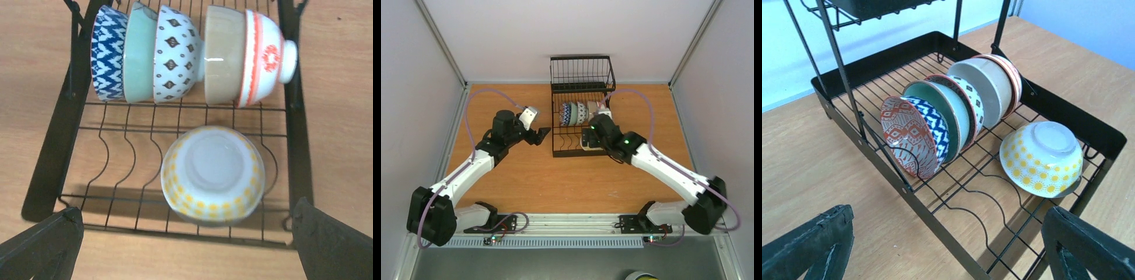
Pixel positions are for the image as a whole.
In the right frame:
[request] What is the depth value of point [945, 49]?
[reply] 502 millimeters
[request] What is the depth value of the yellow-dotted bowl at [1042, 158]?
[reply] 288 millimeters
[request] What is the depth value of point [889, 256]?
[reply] 270 millimeters
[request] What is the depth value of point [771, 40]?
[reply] 365 millimeters
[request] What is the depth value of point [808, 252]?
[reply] 66 millimeters
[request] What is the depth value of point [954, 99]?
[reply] 279 millimeters
